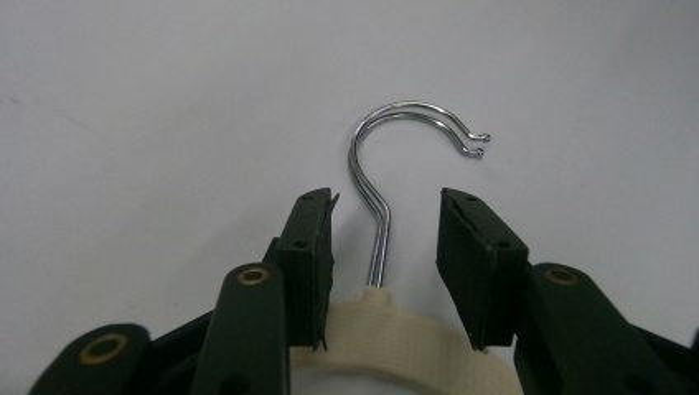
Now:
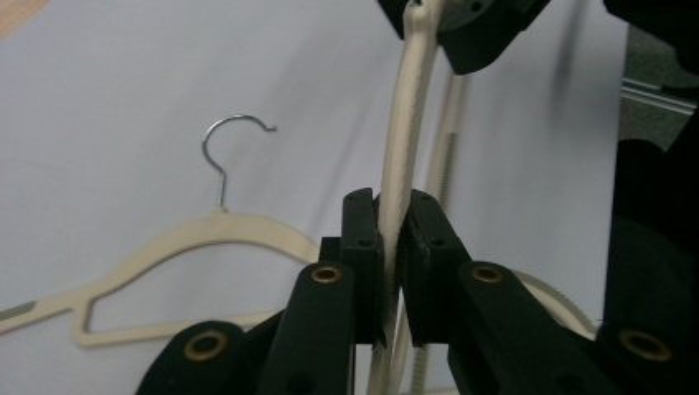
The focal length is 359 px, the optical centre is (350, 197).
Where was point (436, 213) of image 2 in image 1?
on the gripper
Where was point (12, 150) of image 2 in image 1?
[43, 81]
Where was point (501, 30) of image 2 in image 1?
moved
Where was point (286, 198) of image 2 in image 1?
hidden
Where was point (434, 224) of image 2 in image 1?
on the gripper
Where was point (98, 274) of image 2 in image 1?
hidden
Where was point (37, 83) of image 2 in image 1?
out of view
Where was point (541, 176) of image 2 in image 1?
out of view
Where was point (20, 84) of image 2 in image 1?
out of view
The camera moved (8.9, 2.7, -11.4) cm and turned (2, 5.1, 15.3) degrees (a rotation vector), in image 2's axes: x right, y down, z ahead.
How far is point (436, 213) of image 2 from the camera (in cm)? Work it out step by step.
Match in image 1: it moves with the camera, so can't triangulate
Depth ~ 9.1 cm
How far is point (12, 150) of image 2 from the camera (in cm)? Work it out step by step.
Match in image 1: (43, 81)
Lens distortion: small
Corrected for the turn = (43, 81) rotated by (-2, -5.1, -15.3) degrees = (-35, 181)
Parallax in x = -35 - 12 = -47 px
Pixels from centre = -35 - 350 = -385 px
Depth = (focal length * move right - pixels from centre * move ahead) / parallax = (359 * 8.9 - (-385) * (-11.4)) / (-47) = (3195.1 - 4389) / (-47) = -1193.9 / (-47) = 25.4 cm
